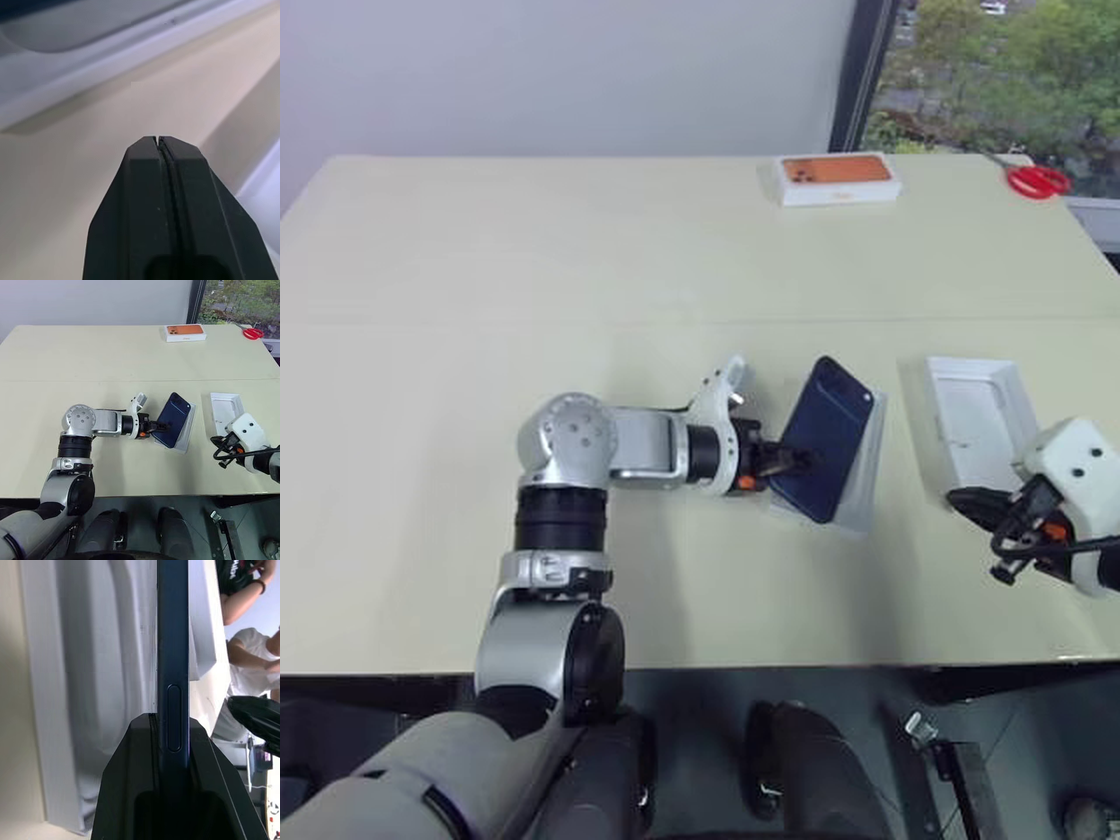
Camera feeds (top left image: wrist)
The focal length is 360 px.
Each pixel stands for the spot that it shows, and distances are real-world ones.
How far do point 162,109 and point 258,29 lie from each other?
0.237 feet

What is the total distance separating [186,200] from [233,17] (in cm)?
15.0

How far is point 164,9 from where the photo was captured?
18.3 cm

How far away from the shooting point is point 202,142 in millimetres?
168

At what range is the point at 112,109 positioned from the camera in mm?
166

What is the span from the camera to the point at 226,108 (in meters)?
0.175

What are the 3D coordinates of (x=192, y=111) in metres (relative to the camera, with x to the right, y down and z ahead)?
(0.025, -0.014, 0.172)

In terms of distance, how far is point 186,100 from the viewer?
0.174 m

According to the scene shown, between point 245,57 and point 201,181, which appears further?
point 245,57

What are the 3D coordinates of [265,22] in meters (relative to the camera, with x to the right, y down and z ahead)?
(0.069, -0.064, 0.192)

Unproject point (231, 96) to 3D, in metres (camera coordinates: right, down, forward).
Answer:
(0.045, -0.022, 0.177)

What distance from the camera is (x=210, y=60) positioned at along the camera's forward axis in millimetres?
181

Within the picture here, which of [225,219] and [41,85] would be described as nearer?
[225,219]

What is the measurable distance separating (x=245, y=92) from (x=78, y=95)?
8.3 cm

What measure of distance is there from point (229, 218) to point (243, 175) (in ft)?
0.337

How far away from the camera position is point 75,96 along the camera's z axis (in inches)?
6.52

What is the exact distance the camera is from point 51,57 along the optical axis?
0.547 feet

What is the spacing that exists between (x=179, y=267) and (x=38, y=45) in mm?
138

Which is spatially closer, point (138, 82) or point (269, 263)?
point (269, 263)

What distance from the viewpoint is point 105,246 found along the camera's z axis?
0.063m

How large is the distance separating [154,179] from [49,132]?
0.321 feet
